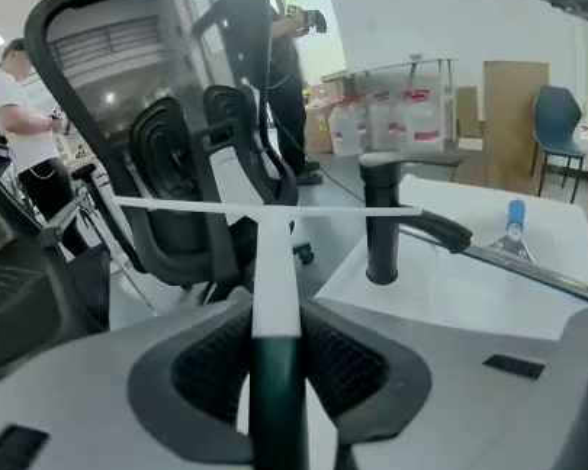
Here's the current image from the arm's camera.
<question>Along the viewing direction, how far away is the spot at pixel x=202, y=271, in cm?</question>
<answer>50.1 centimeters</answer>
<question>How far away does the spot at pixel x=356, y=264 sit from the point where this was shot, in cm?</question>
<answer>35.6 centimeters</answer>
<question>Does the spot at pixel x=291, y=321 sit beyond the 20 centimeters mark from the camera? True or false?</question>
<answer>False</answer>
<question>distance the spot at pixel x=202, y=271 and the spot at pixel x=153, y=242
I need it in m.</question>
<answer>0.134 meters</answer>
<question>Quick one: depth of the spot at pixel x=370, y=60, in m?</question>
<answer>1.878 meters</answer>
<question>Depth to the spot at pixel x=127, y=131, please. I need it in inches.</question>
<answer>12.4 inches</answer>
